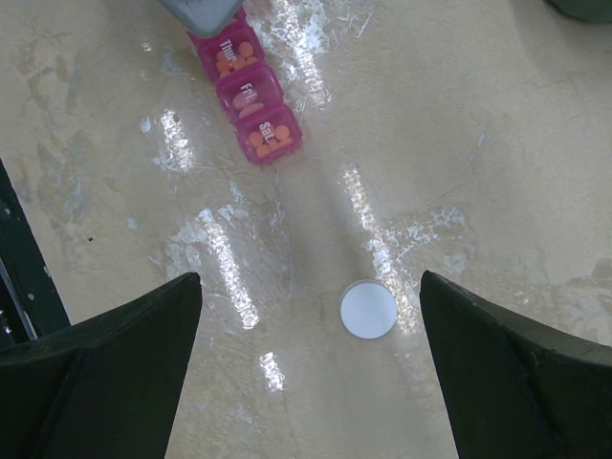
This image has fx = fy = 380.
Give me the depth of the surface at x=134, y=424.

The distance between the lens and the surface at x=134, y=424 is 9.4 cm.

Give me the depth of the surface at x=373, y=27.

The distance between the lens and the surface at x=373, y=27 is 26.1 cm.

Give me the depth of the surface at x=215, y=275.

The distance between the lens and the surface at x=215, y=275 is 26.9 cm.

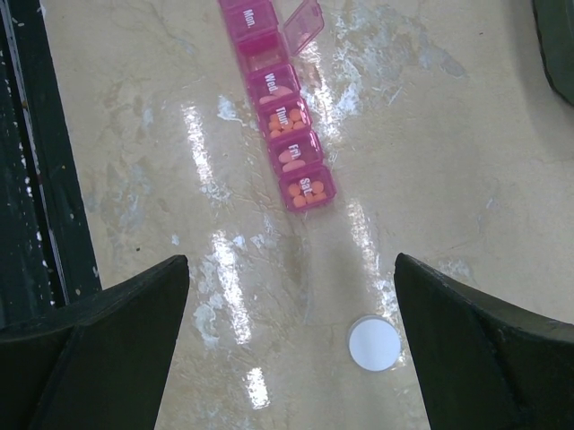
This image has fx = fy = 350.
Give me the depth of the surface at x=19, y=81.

The distance between the lens and the surface at x=19, y=81 is 31.1 cm.

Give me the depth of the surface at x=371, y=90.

The distance between the lens and the surface at x=371, y=90 is 28.9 cm.

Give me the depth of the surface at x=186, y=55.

The distance between the lens and the surface at x=186, y=55 is 30.2 cm.

